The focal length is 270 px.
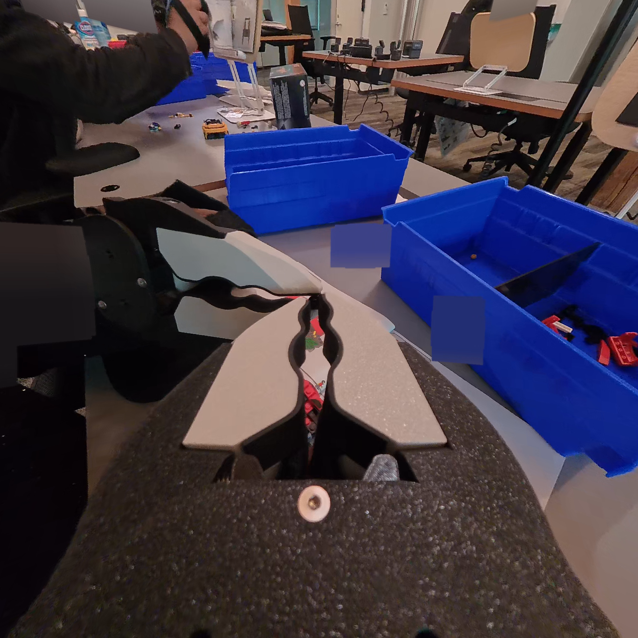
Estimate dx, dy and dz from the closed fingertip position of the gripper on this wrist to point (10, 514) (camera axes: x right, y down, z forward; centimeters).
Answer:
(-22.0, 15.0, 4.8)

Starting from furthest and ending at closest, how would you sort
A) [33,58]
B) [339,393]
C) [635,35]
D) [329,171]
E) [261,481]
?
[635,35], [33,58], [329,171], [339,393], [261,481]

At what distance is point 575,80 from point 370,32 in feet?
10.319

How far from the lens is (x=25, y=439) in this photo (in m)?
0.226

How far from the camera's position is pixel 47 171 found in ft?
2.080

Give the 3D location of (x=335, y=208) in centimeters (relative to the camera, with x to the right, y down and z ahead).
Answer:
(2.8, -18.7, 45.2)

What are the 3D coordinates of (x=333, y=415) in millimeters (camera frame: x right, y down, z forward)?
(4, 26, 71)

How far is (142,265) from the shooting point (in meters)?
0.151

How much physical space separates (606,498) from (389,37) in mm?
6576

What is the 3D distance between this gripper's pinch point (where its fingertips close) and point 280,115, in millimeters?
740

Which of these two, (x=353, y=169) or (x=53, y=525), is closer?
(x=53, y=525)

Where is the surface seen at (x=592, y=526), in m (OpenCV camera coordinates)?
(0.201, 0.152, 0.196)

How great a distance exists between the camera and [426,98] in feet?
5.738

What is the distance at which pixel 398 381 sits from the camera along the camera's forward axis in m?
0.080

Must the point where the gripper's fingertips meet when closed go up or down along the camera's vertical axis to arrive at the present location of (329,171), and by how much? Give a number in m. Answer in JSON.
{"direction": "up", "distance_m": 0.209}

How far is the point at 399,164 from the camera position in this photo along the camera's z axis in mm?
421

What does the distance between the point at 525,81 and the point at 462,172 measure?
2.491 ft

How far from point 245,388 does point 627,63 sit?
0.551m

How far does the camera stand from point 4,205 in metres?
0.575

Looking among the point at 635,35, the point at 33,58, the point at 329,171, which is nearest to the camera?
the point at 329,171

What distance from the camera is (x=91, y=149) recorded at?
64.0 cm

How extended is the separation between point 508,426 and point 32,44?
985 mm

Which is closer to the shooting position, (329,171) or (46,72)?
(329,171)

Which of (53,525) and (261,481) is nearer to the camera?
(261,481)

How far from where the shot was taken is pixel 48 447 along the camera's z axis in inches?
8.98

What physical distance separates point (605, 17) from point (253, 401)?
239.47 inches

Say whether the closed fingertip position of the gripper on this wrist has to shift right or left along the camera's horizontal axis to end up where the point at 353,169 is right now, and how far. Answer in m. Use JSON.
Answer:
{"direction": "right", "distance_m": 0.053}
